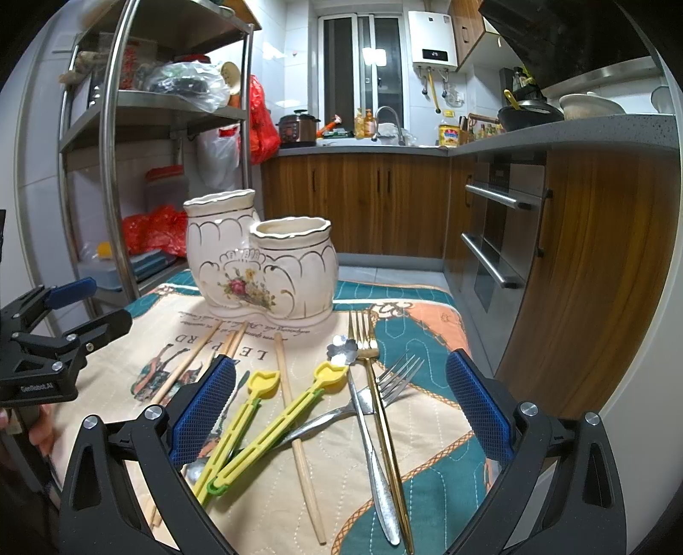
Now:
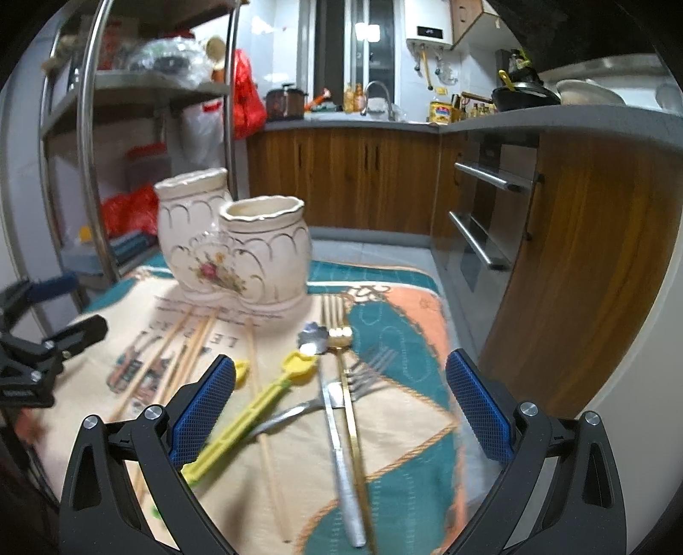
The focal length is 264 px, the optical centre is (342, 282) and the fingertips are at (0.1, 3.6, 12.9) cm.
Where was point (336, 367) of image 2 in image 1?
[366, 376]
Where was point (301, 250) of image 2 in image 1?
[329, 268]
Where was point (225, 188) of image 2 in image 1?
[253, 208]
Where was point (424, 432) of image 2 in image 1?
[453, 433]
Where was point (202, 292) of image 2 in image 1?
[229, 307]
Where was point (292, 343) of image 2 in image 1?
[322, 355]
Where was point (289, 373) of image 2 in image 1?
[321, 382]
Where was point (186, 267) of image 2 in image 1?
[215, 282]
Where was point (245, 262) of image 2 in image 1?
[276, 278]
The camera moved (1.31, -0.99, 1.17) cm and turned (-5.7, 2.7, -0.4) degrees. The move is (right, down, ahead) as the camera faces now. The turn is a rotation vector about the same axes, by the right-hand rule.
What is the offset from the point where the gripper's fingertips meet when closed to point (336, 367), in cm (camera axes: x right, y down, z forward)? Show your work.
Match in image 1: (366, 376)
Lens distortion: too large to triangulate
Estimated depth ≈ 19.4 cm
Right of the camera ≈ -0.4 cm
Down from the camera ≈ 6.5 cm
Offset = (right, down, depth) − fingertips = (-0.4, 6.5, 19.4) − (0.1, 3.6, 12.9) = (-0.5, 2.9, 6.5) cm
Between the fingers? no
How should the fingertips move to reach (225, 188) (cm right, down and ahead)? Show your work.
Match in image 1: (253, 208)
Lens distortion: too large to triangulate
Estimated depth ≈ 24.0 cm
Right of the camera ≈ -12.1 cm
Down from the camera ≈ -9.6 cm
Offset = (right, down, depth) − fingertips = (-12.1, -9.6, 24.0) − (0.1, 3.6, 12.9) = (-12.2, -13.2, 11.1) cm
Between the fingers? no
